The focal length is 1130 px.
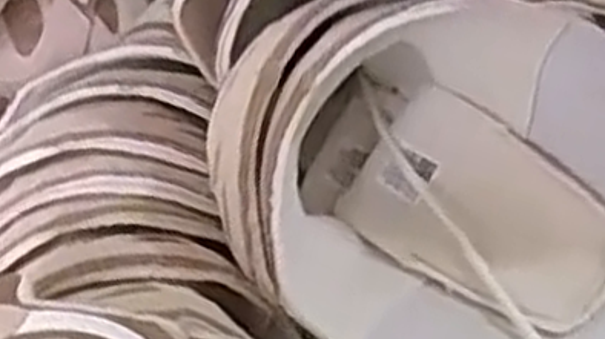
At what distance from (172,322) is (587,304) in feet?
0.626

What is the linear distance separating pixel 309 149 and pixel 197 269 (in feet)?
0.361

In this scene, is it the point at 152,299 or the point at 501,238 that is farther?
the point at 501,238

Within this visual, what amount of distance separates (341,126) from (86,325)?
0.212 m

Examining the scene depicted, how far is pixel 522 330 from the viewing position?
0.501 metres

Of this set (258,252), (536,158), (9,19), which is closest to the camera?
(258,252)

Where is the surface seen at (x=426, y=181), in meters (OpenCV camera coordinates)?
(0.061, 0.006, 0.555)

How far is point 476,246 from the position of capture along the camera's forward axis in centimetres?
54.3

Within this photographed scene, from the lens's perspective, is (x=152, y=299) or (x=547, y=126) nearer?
(x=152, y=299)

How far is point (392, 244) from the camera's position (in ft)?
1.824

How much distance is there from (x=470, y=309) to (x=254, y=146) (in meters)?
0.128

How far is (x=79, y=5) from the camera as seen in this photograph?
81.3cm

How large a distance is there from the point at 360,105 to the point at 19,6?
12.42 inches

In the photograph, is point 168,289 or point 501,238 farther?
point 501,238

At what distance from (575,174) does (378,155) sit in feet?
0.331

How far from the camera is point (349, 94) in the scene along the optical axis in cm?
59.2

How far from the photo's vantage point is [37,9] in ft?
2.625

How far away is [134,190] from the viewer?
22.31 inches

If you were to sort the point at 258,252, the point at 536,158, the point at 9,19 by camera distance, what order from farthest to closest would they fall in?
1. the point at 9,19
2. the point at 536,158
3. the point at 258,252

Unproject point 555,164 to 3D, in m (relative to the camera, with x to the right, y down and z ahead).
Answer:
(0.121, -0.002, 0.532)

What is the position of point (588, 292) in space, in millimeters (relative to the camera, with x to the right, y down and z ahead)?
(132, 57, 514)

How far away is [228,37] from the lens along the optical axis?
21.89 inches

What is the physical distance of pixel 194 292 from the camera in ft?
1.618
